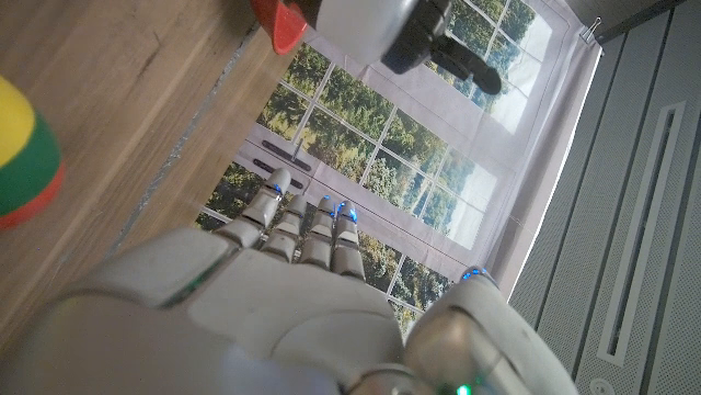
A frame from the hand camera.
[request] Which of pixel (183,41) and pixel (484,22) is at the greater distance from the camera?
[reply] pixel (484,22)
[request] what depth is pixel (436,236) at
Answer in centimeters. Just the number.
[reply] 72
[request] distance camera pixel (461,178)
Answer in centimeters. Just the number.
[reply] 74
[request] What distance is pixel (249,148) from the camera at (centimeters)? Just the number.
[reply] 57
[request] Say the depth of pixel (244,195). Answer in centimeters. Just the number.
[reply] 57
